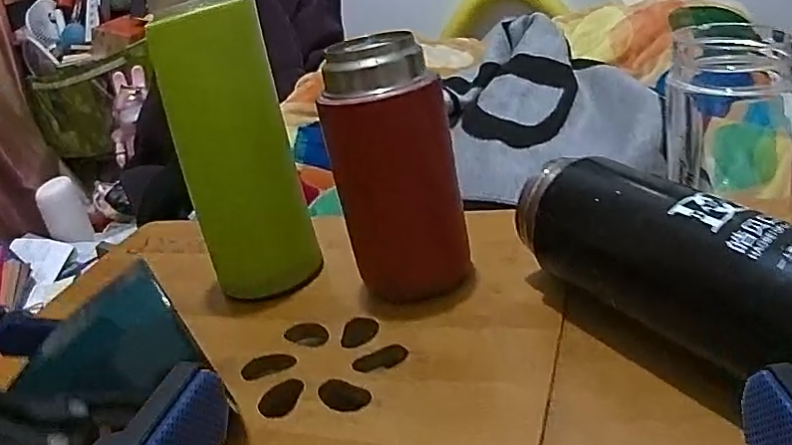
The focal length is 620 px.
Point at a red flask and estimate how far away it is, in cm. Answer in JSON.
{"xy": [398, 175], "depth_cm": 28.4}
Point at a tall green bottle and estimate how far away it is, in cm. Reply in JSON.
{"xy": [228, 144], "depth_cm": 30.2}
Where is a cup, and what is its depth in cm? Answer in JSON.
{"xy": [111, 335], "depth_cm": 18.9}
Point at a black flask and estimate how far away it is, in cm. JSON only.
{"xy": [742, 286], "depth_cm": 19.7}
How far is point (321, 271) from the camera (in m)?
0.357
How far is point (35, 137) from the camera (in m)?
1.659
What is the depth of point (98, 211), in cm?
104.2
